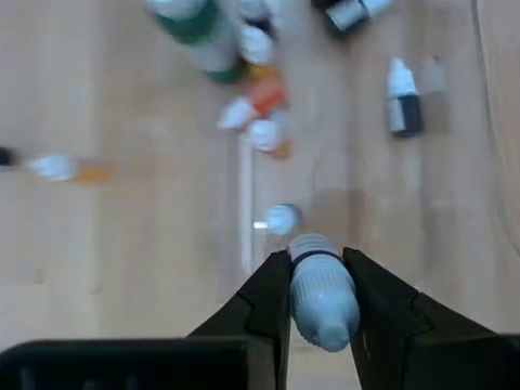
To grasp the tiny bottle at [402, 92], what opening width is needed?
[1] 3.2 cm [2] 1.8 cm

2

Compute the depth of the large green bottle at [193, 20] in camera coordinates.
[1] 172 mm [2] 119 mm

1

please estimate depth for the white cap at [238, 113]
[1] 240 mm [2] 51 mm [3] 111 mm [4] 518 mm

1

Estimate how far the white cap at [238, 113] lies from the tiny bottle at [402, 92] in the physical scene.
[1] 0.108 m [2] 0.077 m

1

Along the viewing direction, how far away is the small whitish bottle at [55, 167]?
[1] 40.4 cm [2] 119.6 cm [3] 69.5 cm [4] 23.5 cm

4

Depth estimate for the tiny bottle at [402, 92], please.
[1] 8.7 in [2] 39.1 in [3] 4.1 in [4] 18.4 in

1

